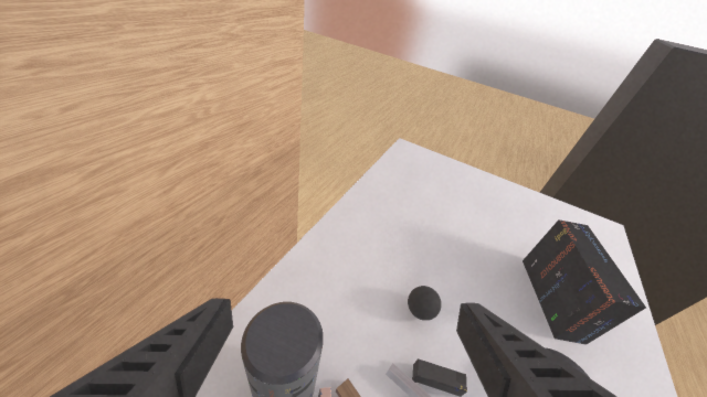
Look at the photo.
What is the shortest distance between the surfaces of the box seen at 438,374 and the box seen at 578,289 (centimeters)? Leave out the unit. 16.5
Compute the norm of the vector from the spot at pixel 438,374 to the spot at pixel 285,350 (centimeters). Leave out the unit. 19.7
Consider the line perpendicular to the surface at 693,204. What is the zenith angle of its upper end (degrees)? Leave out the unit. 90
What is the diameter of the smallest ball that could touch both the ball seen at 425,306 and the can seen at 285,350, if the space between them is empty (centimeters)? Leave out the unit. 14.1
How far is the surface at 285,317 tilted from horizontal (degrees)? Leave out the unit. 0
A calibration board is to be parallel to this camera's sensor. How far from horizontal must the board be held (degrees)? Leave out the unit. 49
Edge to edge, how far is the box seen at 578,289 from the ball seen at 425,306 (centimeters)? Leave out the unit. 17.0
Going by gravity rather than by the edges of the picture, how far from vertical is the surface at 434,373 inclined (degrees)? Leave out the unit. 89
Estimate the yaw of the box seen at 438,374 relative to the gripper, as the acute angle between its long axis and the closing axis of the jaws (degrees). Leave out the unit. 14
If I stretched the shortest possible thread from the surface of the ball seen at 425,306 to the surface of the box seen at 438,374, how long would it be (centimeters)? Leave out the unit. 5.1
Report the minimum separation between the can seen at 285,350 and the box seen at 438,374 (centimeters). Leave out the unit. 11.2
